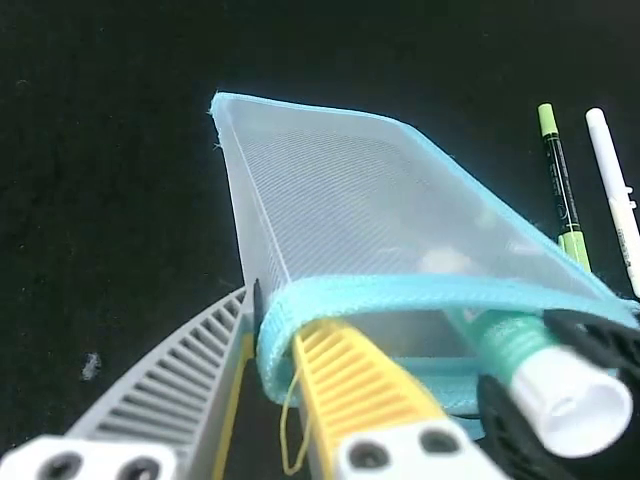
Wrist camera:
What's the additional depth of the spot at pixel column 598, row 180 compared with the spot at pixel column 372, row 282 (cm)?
20.9 cm.
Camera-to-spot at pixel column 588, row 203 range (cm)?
32.8 cm.
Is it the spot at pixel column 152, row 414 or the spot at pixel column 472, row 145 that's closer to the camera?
The spot at pixel column 152, row 414.
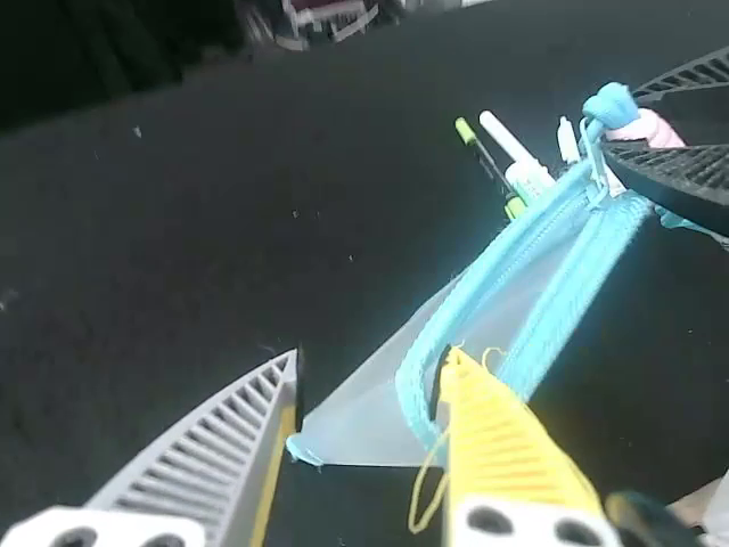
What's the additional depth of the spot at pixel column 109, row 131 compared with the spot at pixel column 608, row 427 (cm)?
26.8 cm.
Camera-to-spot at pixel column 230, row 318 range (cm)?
41.1 cm.
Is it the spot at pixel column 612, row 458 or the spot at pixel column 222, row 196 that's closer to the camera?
The spot at pixel column 612, row 458.
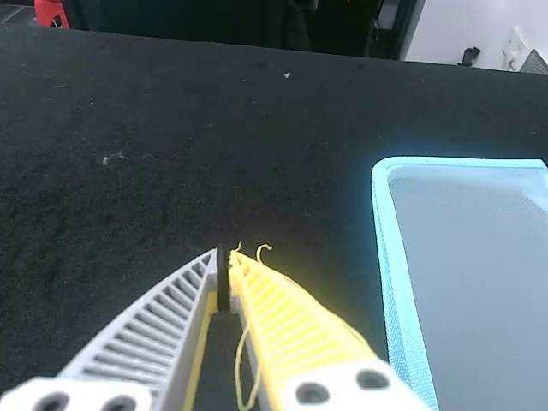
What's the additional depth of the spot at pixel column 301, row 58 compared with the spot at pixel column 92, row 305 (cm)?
27.7 cm.
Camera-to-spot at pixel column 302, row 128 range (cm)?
40.5 cm.
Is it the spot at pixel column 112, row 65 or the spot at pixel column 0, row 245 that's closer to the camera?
The spot at pixel column 0, row 245.
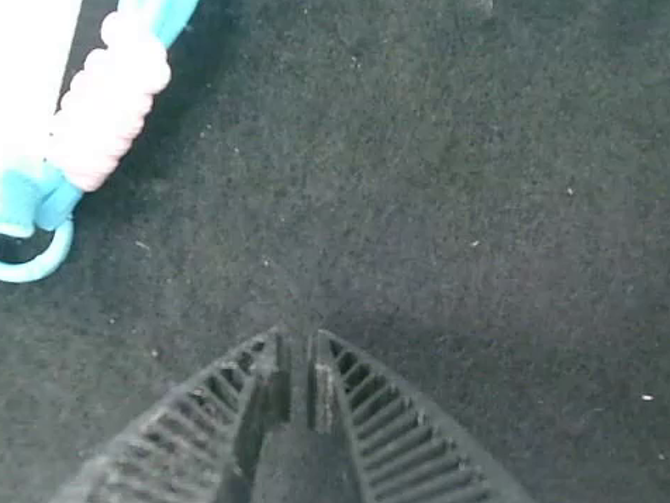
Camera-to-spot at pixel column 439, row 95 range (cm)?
15.7 cm.
